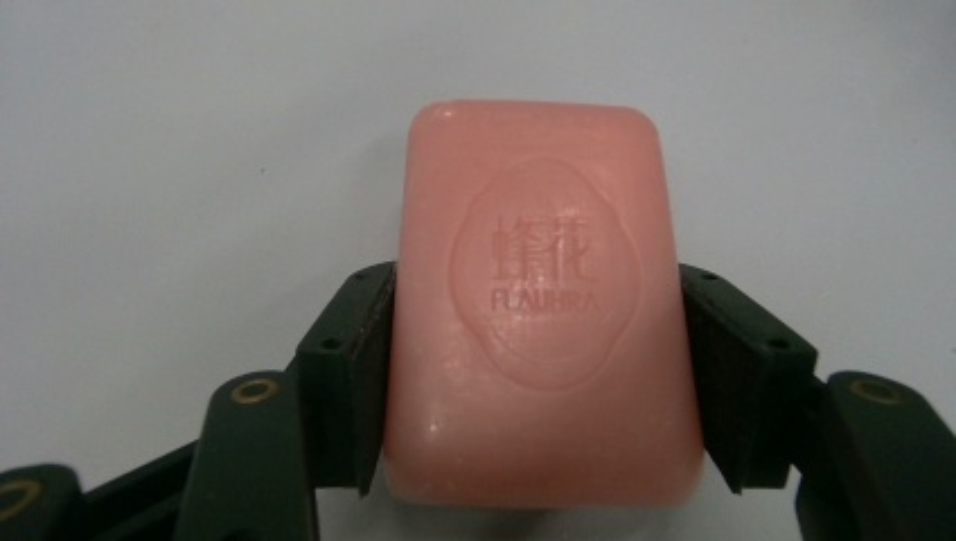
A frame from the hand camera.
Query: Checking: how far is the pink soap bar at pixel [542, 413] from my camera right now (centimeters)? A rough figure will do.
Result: Its depth is about 7 centimeters.
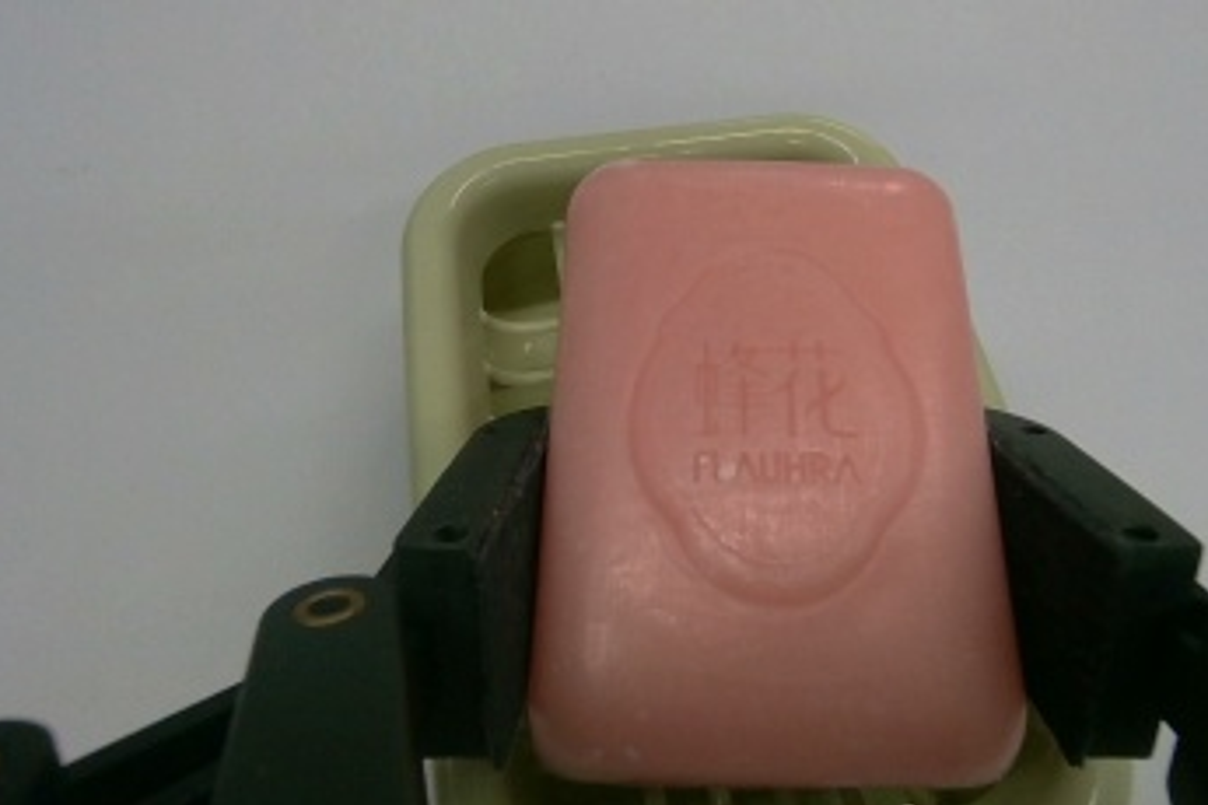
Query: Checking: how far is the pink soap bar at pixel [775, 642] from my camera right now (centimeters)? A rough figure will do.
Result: Its depth is about 7 centimeters.
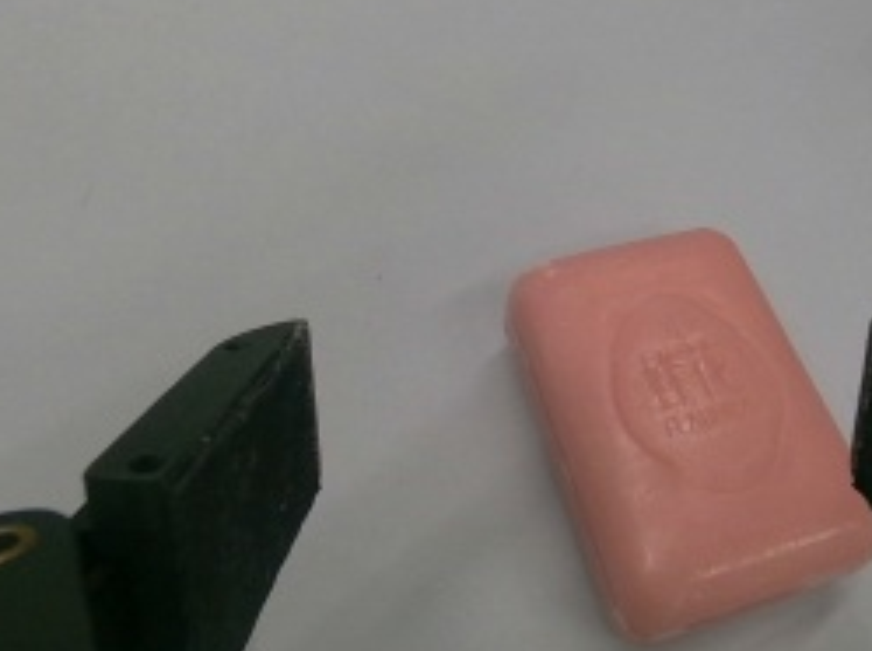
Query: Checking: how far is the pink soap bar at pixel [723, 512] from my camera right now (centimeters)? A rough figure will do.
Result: Its depth is about 13 centimeters.
